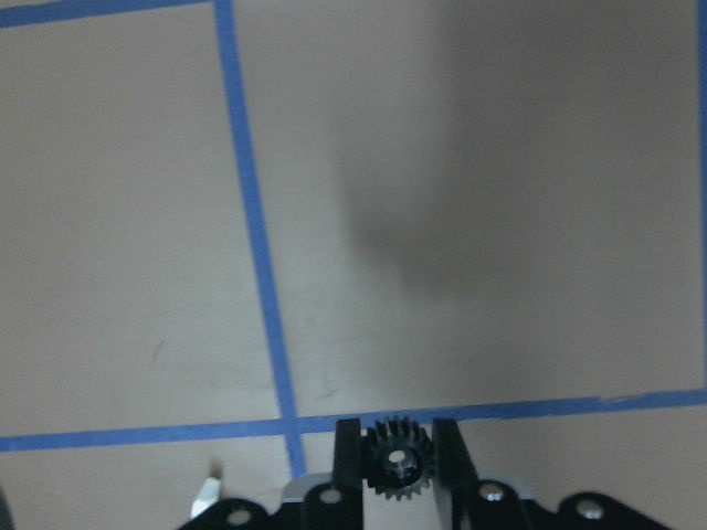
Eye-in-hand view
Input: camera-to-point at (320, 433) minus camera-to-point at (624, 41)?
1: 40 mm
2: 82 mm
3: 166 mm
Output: 1
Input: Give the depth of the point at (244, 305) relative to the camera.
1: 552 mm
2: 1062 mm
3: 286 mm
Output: 3
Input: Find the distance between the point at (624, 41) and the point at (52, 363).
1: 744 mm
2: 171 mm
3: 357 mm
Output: 3
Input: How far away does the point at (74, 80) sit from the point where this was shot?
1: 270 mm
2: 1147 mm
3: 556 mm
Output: 1
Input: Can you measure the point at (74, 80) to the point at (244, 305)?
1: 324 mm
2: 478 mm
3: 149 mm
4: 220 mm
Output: 3
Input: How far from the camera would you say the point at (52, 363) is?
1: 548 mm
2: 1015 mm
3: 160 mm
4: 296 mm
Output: 4
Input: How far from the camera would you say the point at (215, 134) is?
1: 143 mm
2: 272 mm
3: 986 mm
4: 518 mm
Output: 2
